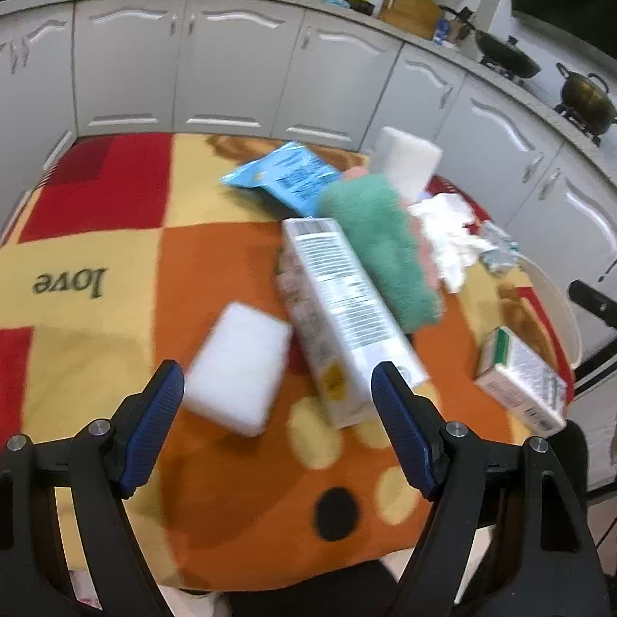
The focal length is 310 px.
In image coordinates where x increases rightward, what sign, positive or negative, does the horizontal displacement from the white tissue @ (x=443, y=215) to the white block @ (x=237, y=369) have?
negative
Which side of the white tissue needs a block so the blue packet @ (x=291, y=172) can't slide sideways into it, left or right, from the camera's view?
left
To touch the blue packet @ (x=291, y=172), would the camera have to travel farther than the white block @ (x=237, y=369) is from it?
yes
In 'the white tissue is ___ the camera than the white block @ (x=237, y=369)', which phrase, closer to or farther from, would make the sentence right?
farther from
